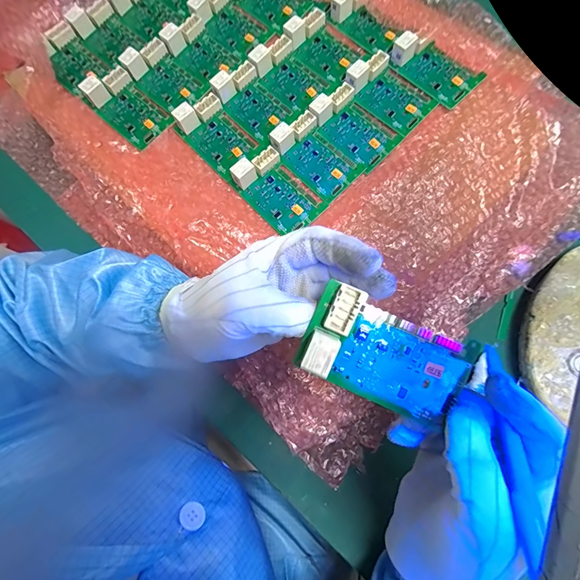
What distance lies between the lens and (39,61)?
1.107 feet

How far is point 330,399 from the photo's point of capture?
284 mm

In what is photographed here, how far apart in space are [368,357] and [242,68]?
0.360 meters

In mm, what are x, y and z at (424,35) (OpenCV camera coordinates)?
(154, -292, 357)

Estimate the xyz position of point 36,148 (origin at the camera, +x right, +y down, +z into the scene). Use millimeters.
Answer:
(-321, -179, 393)

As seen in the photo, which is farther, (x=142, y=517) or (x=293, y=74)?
(x=293, y=74)

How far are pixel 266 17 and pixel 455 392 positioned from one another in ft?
1.573

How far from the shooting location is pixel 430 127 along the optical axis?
345 mm

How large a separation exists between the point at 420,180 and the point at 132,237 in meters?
0.309

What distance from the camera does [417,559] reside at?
18.7cm

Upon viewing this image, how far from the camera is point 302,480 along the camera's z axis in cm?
29.1

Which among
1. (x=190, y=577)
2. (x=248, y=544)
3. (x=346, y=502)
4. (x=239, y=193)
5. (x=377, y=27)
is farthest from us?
(x=377, y=27)

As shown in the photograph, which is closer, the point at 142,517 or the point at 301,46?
the point at 142,517

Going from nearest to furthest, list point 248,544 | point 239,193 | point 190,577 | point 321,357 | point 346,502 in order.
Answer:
point 321,357 → point 190,577 → point 248,544 → point 346,502 → point 239,193

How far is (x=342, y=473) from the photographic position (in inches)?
11.41

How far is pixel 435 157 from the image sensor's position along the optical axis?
33.4 cm

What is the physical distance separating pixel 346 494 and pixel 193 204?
315 mm

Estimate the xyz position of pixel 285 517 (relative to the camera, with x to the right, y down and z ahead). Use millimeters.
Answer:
(-6, 287, 393)

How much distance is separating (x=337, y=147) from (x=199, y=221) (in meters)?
0.176

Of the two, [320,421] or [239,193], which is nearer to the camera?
[320,421]

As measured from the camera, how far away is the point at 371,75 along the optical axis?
359 millimetres

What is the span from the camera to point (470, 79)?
0.352 m

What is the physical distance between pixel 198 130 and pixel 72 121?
0.151 m
